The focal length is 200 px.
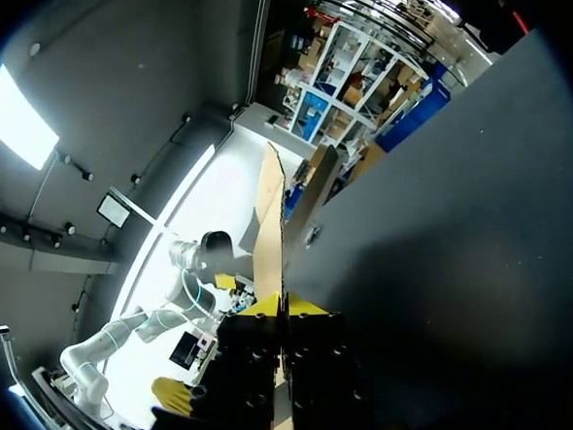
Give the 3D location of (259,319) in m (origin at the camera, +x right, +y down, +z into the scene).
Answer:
(-0.012, 0.046, 0.081)

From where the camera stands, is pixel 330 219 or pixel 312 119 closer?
pixel 330 219

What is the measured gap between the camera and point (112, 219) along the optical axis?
1237mm

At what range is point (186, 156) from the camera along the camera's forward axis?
131.89 inches

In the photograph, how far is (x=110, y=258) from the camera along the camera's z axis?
2.460m

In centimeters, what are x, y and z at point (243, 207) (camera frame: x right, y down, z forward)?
(-75.0, -13.8, 350.7)

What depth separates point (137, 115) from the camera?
6.836ft

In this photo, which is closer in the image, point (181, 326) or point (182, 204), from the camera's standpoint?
point (181, 326)

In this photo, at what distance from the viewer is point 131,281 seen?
2.581 m

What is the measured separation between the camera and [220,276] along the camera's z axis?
1.111 ft

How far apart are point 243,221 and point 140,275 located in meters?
2.113

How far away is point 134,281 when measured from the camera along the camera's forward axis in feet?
8.713

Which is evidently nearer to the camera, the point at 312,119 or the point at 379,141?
the point at 379,141

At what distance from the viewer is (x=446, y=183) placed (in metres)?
0.193

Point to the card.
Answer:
(268, 233)

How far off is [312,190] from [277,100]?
261.4cm

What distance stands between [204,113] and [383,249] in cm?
429.2

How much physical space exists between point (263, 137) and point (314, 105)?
48.04 inches
